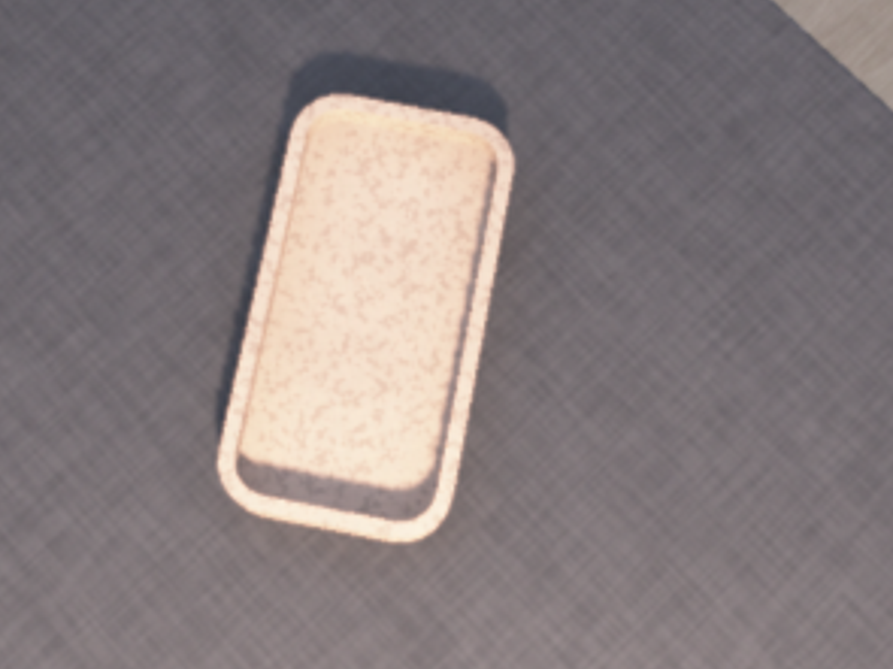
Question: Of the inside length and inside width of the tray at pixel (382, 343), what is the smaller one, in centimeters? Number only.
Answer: 4.8

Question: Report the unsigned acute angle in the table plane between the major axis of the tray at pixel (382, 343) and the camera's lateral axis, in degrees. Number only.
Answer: 79

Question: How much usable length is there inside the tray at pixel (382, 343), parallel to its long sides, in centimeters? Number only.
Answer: 9.7

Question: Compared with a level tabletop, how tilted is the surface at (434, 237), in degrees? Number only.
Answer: 0

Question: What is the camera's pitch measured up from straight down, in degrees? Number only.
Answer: 14

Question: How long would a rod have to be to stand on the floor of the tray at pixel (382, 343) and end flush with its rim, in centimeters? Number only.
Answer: 0.8

